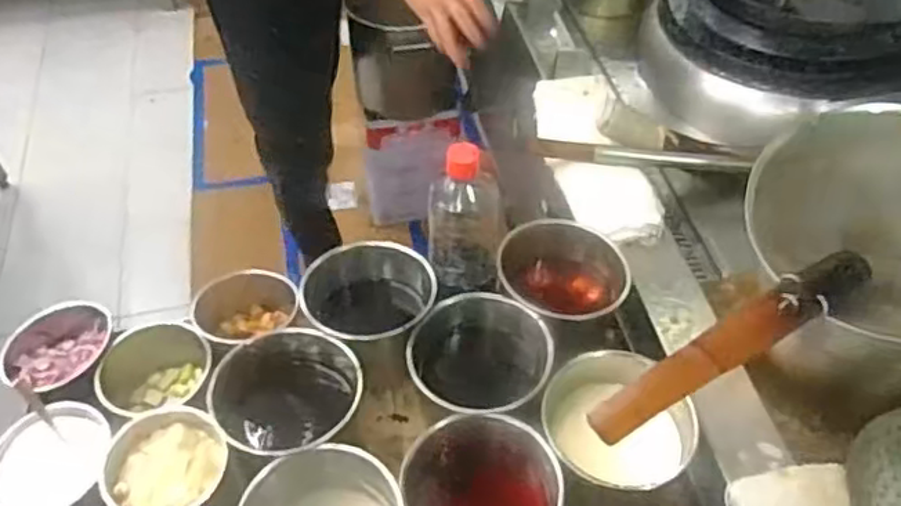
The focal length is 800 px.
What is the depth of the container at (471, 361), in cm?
86.6
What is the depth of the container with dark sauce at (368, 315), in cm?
92.3
